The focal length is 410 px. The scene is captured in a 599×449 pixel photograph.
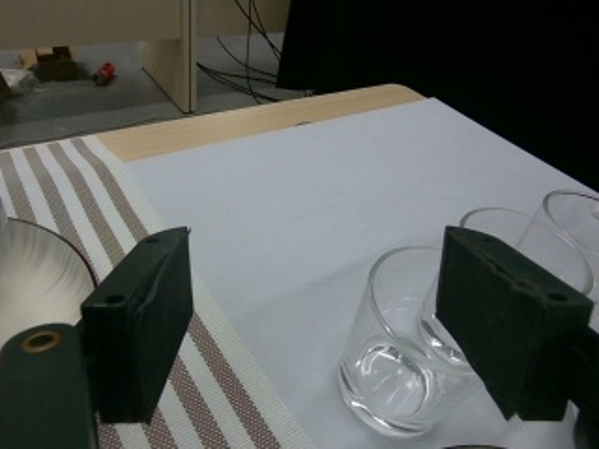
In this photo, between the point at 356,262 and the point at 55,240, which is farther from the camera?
the point at 356,262

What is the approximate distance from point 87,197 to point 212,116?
221mm

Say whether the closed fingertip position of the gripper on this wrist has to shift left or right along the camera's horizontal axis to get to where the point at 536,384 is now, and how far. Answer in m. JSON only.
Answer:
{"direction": "right", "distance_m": 0.036}

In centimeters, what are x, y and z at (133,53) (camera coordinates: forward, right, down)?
(222.7, -92.8, -96.0)

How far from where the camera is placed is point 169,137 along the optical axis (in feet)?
1.478

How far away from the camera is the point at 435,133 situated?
0.518 metres

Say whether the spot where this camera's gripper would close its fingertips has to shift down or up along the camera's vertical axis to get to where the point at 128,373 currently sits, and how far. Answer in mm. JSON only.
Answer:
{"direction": "down", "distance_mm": 18}

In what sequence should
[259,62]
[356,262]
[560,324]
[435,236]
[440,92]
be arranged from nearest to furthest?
[560,324], [356,262], [435,236], [440,92], [259,62]

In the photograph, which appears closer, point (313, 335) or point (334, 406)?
point (334, 406)

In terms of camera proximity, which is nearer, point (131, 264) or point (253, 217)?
point (131, 264)

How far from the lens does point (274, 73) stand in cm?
224.1

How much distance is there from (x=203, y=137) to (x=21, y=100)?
1.681 m

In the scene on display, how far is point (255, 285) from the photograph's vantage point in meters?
0.289

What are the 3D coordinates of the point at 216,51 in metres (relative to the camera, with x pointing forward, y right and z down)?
(2.369, -0.493, -1.021)

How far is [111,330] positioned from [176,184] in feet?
1.012

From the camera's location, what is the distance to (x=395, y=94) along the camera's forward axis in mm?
651

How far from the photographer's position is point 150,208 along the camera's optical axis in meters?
0.329

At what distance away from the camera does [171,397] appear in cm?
22.0

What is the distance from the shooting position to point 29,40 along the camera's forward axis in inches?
51.09

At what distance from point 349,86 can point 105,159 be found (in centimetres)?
143.3

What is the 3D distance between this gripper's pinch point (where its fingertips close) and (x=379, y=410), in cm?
13.9

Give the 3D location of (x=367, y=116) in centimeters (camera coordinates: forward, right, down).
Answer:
(52.4, 8.7, -13.8)

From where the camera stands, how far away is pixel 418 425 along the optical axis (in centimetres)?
21.1

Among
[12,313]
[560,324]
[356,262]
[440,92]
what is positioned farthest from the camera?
[440,92]

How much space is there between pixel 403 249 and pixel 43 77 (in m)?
2.147

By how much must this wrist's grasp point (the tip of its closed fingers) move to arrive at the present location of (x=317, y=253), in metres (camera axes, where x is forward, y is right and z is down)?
(0.211, 0.009, 0.015)

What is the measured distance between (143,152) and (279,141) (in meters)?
0.145
